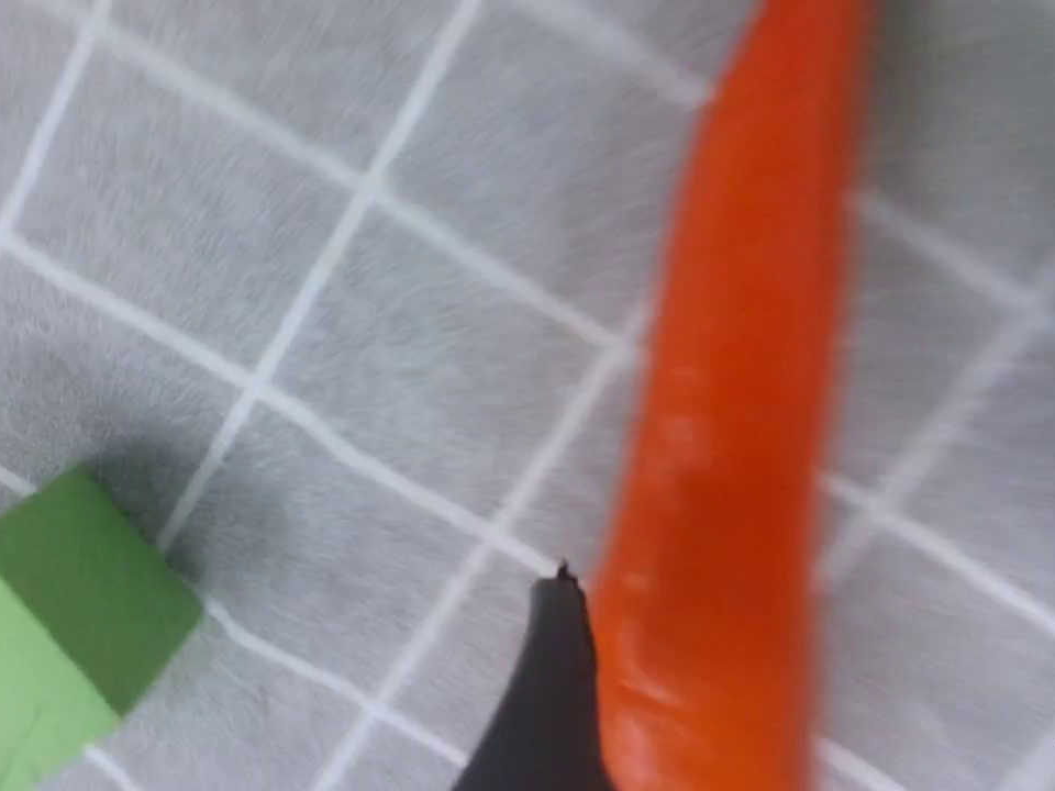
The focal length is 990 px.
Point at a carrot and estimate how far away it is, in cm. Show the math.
Position in the image: (732, 439)
Edges: (641, 387), (831, 401)
Size in pixels = √((831 − 641)² + (401 − 387)²) = 191 px
True size ≈ 2.9 cm
Depth = focal length × true size / size in pixels = 990 × 2.9 / 191 = 15.0 cm
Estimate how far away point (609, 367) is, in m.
0.174
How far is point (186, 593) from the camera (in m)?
0.191
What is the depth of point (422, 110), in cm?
17.0
